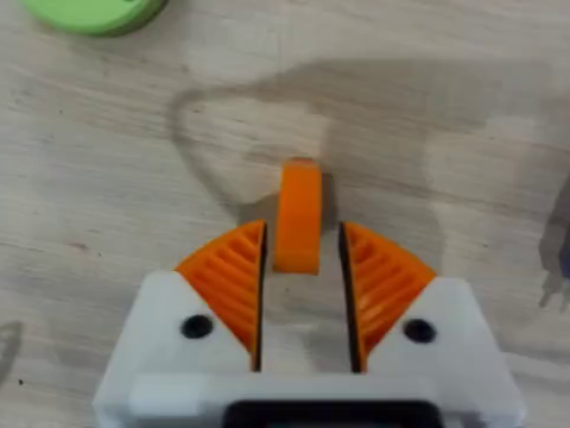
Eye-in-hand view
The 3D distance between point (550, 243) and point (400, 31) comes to 16.0 centimetres.
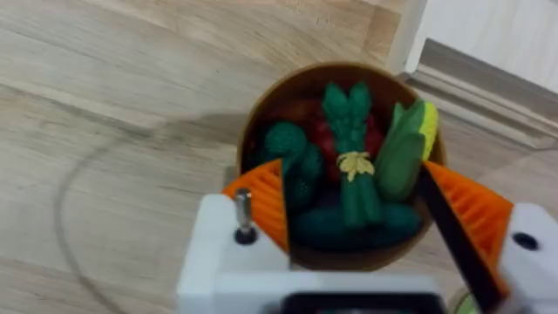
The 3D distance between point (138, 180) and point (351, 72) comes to 20.1 centimetres.
